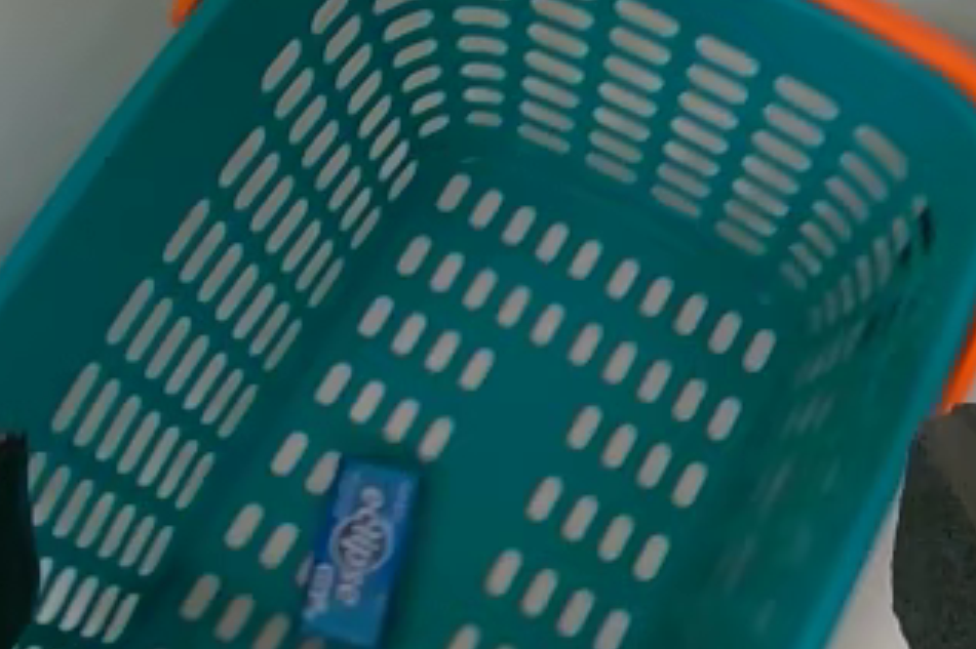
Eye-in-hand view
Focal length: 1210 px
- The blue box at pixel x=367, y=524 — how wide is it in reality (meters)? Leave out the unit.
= 0.036
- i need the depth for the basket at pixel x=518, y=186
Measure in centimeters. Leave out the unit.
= 58.4
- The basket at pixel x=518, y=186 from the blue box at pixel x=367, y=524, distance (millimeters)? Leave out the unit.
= 181
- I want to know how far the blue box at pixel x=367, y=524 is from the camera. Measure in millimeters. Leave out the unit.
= 510
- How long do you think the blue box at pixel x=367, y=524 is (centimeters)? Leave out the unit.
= 7.4
